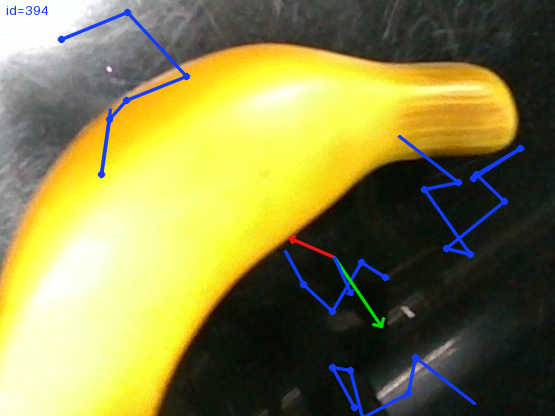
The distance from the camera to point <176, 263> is 4.0 inches.
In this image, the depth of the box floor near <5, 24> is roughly 4.7 inches.
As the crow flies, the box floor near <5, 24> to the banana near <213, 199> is 2.4 inches.
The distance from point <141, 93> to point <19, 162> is 1.5 inches.
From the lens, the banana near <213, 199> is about 4.0 inches away.
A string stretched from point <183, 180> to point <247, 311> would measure 2.1 inches.
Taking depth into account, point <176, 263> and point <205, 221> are 0.3 inches apart.
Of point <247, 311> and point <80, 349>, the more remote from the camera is point <247, 311>.
